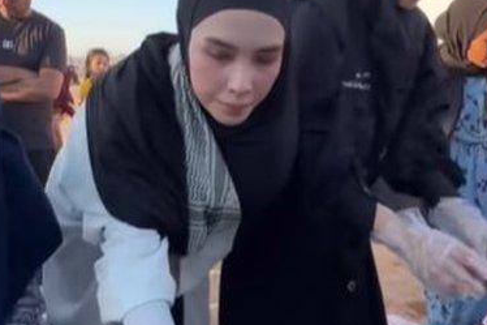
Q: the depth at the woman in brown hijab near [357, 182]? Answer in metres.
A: The woman in brown hijab near [357, 182] sits about 1.462 metres away.
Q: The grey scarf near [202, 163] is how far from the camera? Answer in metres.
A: Around 1.272 metres.
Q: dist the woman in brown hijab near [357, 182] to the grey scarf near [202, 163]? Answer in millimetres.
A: I get 337 millimetres.
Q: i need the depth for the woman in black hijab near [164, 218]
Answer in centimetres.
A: Somewhere near 121.4 centimetres.
